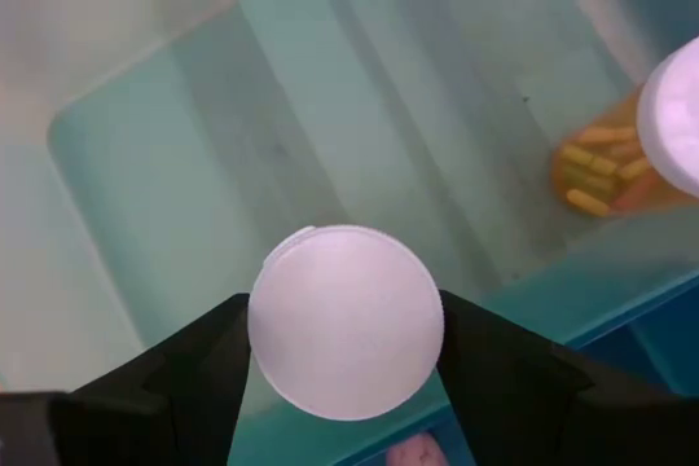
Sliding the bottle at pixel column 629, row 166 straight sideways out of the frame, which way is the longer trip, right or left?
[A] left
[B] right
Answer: [A] left
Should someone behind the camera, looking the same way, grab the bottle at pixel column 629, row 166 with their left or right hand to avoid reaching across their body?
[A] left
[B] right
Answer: [B] right
